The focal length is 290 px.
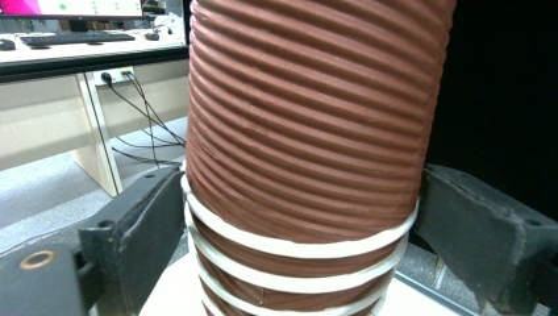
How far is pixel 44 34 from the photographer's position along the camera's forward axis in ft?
4.15

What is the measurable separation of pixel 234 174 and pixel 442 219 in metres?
0.06

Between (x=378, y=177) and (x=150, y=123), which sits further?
(x=150, y=123)

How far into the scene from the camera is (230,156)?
0.06 metres

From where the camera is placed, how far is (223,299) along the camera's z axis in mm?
82

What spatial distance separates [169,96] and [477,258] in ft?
5.07

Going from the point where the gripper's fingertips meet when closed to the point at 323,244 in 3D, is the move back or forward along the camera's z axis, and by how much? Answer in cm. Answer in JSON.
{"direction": "back", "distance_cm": 4.7}

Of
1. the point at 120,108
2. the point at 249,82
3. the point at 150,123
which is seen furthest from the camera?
the point at 150,123

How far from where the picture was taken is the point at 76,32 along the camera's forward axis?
138.1 centimetres

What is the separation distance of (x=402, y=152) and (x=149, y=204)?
64mm

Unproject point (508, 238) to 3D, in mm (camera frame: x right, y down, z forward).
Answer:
(52, 18, 64)

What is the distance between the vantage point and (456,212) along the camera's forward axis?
7.8 cm

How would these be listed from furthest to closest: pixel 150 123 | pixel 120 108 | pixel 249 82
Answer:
pixel 150 123, pixel 120 108, pixel 249 82

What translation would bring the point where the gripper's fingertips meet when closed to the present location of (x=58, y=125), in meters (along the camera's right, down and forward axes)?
(-0.901, -0.140, 1.032)

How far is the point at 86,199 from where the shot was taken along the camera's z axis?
1435 millimetres

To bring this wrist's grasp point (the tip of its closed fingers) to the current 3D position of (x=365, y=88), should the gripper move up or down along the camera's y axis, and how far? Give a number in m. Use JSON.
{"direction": "up", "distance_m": 0.021}

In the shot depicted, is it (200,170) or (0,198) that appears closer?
(200,170)

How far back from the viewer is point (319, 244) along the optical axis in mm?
67

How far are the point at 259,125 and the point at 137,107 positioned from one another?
1.46m

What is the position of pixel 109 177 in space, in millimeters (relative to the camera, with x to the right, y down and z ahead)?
(-830, 91, 1394)

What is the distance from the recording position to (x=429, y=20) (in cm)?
5.6

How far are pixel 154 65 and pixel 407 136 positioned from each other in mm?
1483

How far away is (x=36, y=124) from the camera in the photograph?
108.8cm

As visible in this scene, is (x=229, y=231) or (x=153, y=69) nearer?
(x=229, y=231)

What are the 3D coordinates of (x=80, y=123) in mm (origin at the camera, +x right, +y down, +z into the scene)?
(-844, -151, 1208)

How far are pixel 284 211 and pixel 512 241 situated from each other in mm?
51

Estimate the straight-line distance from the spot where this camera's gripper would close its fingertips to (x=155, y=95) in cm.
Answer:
144.8
